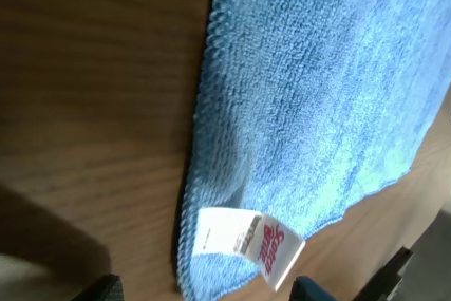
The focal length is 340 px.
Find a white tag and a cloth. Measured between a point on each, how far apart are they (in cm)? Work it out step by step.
White tag: pixel (237, 232), depth ≈ 11.7 cm
Cloth: pixel (333, 55), depth ≈ 13.2 cm
Gap in the image plane ≈ 7.6 cm
Depth gap = 13.2 - 11.7 = 1.5 cm
Distance = sqrt(gap in the image plane^2 + depth gap^2) = sqrt(7.6^2 + 1.5^2) = 7.7 cm
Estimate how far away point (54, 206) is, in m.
0.08
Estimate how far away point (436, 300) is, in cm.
262.0
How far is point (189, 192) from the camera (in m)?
0.10
